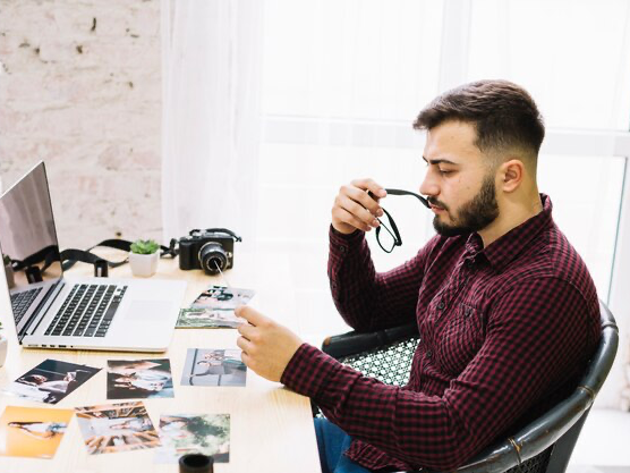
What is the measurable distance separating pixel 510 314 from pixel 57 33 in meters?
1.83

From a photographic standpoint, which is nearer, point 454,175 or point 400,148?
point 454,175

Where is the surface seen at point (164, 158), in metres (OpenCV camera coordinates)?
(-0.49, -0.26, 2.50)

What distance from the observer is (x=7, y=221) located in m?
1.50

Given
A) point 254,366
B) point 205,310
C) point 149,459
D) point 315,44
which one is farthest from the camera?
point 315,44

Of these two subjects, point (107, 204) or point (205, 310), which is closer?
point (205, 310)

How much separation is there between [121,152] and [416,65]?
1.03 meters

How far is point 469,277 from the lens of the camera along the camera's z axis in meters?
1.52

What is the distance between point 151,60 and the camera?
8.20 ft

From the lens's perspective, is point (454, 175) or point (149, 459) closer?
point (149, 459)

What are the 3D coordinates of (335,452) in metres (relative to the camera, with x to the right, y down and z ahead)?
(0.04, 0.46, 1.62)

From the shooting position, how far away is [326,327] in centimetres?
279

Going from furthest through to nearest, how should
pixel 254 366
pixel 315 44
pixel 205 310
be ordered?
pixel 315 44
pixel 205 310
pixel 254 366

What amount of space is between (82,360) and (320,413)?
0.59 meters

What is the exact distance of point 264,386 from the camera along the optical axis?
4.56 ft

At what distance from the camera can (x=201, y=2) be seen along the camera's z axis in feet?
7.88

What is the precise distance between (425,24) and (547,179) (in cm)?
73

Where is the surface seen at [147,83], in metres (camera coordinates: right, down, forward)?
(-0.55, -0.51, 2.52)

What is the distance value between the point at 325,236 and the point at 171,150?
61 centimetres

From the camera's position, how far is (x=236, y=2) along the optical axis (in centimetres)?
240

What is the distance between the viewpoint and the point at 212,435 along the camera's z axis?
1216mm

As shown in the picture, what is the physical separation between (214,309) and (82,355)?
353 mm

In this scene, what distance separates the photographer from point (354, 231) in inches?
69.9
